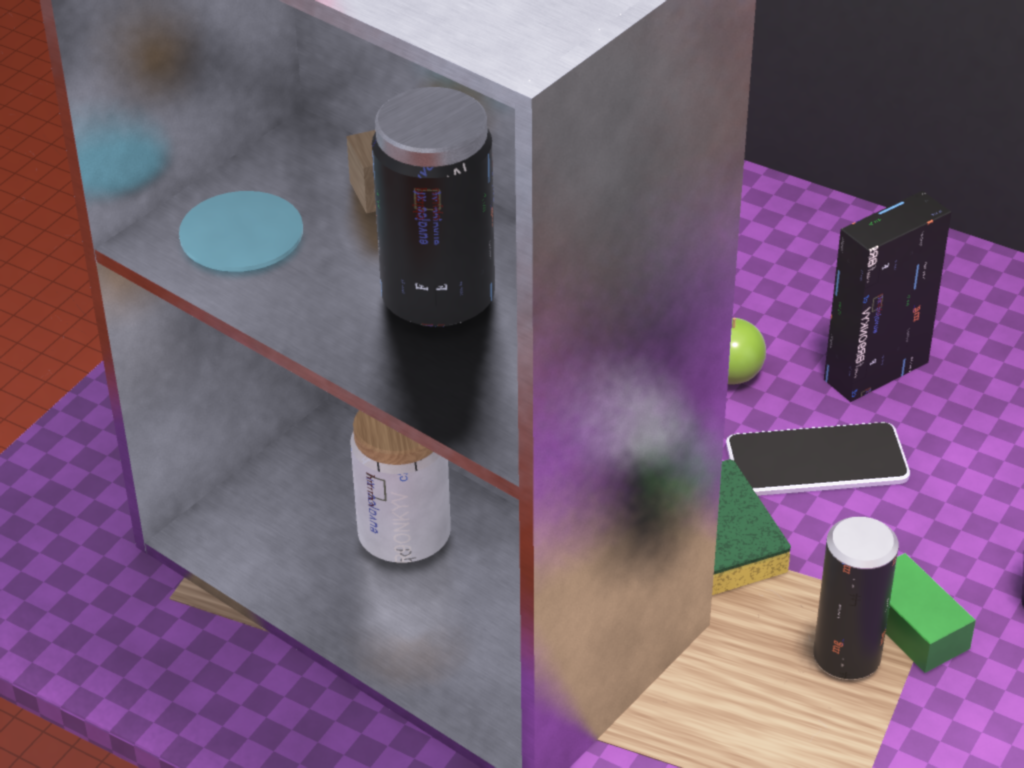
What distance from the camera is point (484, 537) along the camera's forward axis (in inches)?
72.60

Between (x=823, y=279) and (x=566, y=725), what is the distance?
2.071ft

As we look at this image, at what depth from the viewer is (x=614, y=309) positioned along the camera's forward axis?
142.4 cm

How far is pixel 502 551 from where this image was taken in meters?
1.832

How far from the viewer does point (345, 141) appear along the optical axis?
5.683 ft

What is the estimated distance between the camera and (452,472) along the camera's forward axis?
1.901 metres

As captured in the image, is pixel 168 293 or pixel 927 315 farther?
pixel 927 315

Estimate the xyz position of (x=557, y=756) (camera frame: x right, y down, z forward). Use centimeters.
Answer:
(3.3, 27.4, 165.5)

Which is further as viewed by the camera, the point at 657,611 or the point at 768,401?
the point at 768,401

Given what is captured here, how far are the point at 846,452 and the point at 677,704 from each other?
0.314 meters

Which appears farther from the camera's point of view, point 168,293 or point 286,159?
point 286,159

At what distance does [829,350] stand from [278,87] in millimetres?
557

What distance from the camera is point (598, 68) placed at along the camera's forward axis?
1281 millimetres

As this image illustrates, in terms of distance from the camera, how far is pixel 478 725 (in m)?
1.698

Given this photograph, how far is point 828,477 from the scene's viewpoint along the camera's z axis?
1.899m

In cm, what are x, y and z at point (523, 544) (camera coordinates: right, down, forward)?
(0.8, 10.6, 148.2)

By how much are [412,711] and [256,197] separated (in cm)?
40.6
